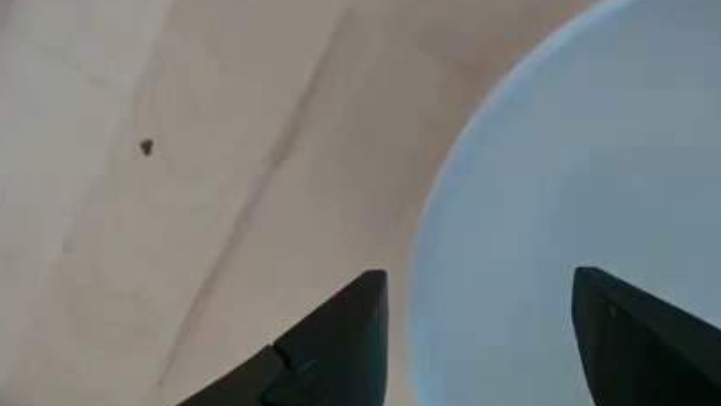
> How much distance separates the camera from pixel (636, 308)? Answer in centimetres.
8.1 cm
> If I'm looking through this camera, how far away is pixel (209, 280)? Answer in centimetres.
20.8 cm
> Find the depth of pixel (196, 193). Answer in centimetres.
20.1 cm
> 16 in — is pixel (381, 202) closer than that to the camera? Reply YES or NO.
YES
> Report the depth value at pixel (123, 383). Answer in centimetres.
22.3 cm
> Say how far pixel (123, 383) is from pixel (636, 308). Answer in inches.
7.7 in
